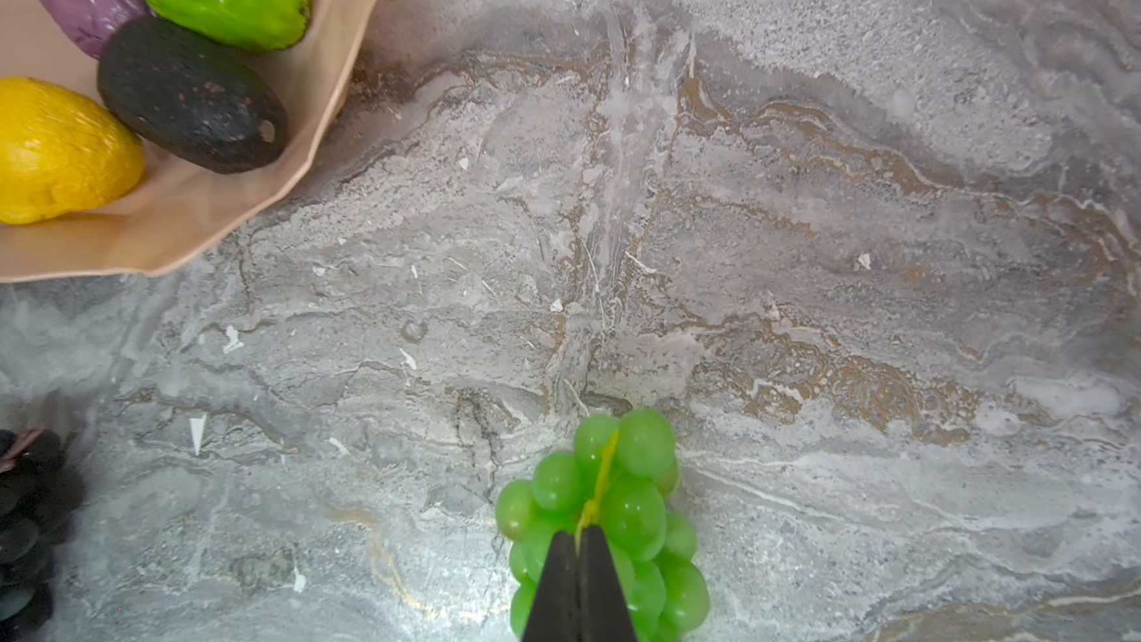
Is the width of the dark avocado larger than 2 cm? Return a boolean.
true
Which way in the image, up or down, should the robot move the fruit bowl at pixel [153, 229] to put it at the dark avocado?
up
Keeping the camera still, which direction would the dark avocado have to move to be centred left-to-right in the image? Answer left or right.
right
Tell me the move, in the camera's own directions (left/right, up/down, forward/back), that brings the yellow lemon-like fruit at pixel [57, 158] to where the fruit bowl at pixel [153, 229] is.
right 2.0 cm, down 2.5 cm, forward 2.3 cm
